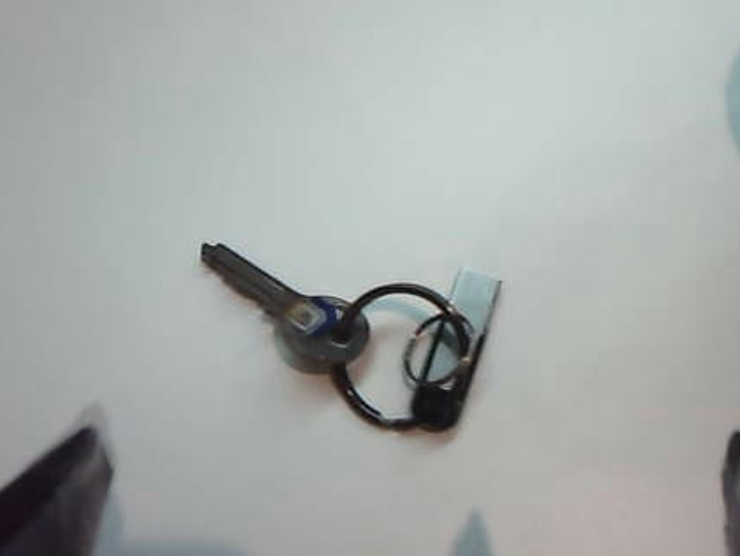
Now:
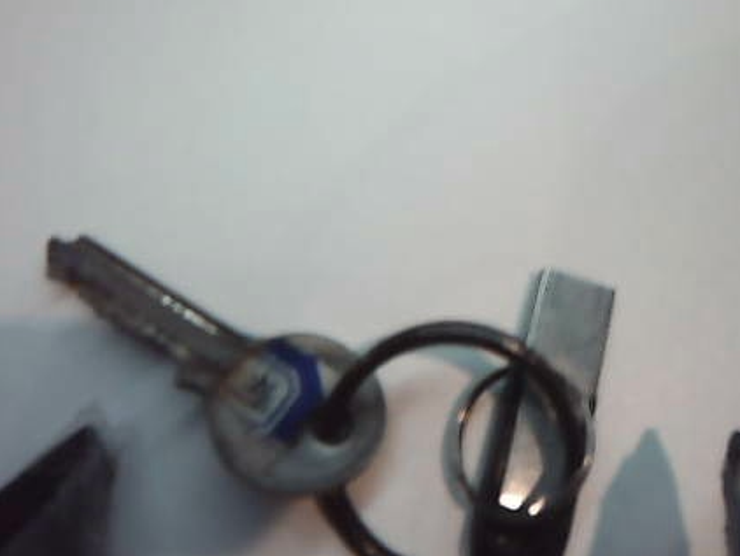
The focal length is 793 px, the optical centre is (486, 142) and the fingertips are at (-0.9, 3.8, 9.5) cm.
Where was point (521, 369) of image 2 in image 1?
[443, 315]
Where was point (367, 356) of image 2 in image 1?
[360, 299]
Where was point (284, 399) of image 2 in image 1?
[317, 322]
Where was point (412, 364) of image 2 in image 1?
[386, 316]
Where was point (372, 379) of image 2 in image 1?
[363, 315]
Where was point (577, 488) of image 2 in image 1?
[468, 375]
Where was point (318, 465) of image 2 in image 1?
[332, 351]
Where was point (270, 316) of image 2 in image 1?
[313, 287]
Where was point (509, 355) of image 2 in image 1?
[435, 302]
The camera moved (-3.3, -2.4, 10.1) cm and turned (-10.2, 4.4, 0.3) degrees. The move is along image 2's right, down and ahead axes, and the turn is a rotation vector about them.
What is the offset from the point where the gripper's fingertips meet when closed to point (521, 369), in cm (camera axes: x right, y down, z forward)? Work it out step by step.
In image 1: (443, 315)
Lens distortion: small
Corrected for the turn = (443, 315) rotated by (10.2, -4.4, -0.3) degrees = (384, 172)
Disparity in y = 172 - 369 = -197 px
Pixels from centre = 172 - 142 = 30 px
Depth = (focal length · move down - pixels from centre · move ahead) / disparity = (793 · (-2.4) - 30 · 10.1) / (-197) = (-1903.2 - 303) / (-197) = -2206.2 / (-197) = 11.2 cm
Right of the camera = (x - centre x) · depth / focal length = (521 - 486) · 11.2 / 793 = 0.5 cm
Down from the camera = (y - centre y) · depth / focal length = (369 - 142) · 11.2 / 793 = 3.2 cm
From the fingertips = (right, down, depth) - fingertips = (0.5, 3.2, 11.2) - (-0.9, 3.8, 9.5) = (1.4, -0.6, 1.7) cm
Between the fingers? no
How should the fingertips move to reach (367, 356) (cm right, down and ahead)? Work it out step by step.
In image 1: (360, 299)
Lens distortion: small
Corrected for the turn = (360, 299) rotated by (10.2, -4.4, -0.3) degrees = (300, 158)
Disparity in y = 158 - 356 = -198 px
Pixels from centre = 158 - 142 = 16 px
Depth = (focal length · move down - pixels from centre · move ahead) / disparity = (793 · (-2.4) - 16 · 10.1) / (-198) = (-1903.2 - 161.6) / (-198) = -2064.8 / (-198) = 10.4 cm
Right of the camera = (x - centre x) · depth / focal length = (367 - 486) · 10.4 / 793 = -1.6 cm
Down from the camera = (y - centre y) · depth / focal length = (356 - 142) · 10.4 / 793 = 2.8 cm
From the fingertips = (right, down, depth) - fingertips = (-1.6, 2.8, 10.4) - (-0.9, 3.8, 9.5) = (-0.7, -1.0, 0.9) cm
Between the fingers? maybe
